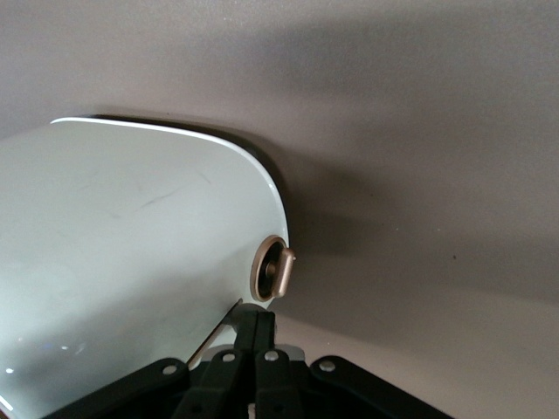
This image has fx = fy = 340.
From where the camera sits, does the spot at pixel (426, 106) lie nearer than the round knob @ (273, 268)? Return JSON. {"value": true}
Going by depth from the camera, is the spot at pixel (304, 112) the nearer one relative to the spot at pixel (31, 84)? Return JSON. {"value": true}
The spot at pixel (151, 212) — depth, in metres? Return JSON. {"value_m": 0.143}
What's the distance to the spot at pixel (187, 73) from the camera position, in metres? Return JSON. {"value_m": 0.208}
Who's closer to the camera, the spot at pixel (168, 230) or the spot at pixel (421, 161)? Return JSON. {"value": "spot at pixel (168, 230)"}
